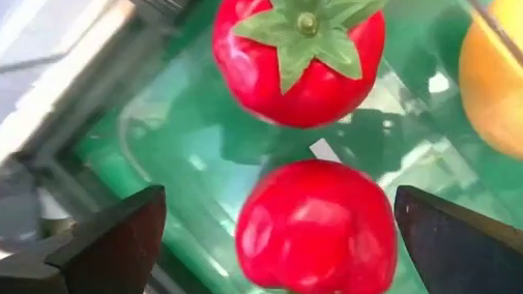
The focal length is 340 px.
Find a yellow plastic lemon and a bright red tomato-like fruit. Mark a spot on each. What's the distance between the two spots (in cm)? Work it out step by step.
Yellow plastic lemon: at (517, 121), depth: about 11.9 cm
Bright red tomato-like fruit: at (298, 34), depth: about 10.8 cm
Gap in the image plane: about 8.4 cm
Depth gap = 11.9 - 10.8 = 1.1 cm
Straight-line distance = sqrt(gap in the image plane^2 + depth gap^2) = sqrt(8.4^2 + 1.1^2) = 8.5 cm
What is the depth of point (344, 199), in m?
0.118
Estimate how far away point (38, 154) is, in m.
0.185
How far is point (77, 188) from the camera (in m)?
0.188
